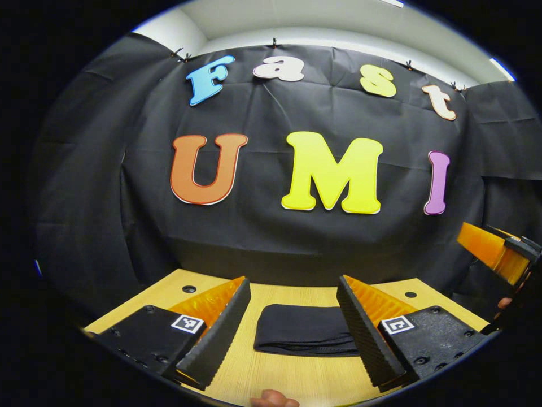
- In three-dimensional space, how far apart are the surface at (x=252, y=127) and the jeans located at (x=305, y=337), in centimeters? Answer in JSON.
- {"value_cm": 73.2}
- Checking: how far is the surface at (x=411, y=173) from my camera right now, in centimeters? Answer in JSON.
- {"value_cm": 48.4}
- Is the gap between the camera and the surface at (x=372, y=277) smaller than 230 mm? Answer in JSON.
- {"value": false}
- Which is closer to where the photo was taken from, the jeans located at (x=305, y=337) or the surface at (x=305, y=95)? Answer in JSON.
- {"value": "jeans located at (x=305, y=337)"}
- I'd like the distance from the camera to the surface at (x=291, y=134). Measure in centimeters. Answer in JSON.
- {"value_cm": 55.2}
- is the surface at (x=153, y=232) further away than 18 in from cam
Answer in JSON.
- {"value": true}
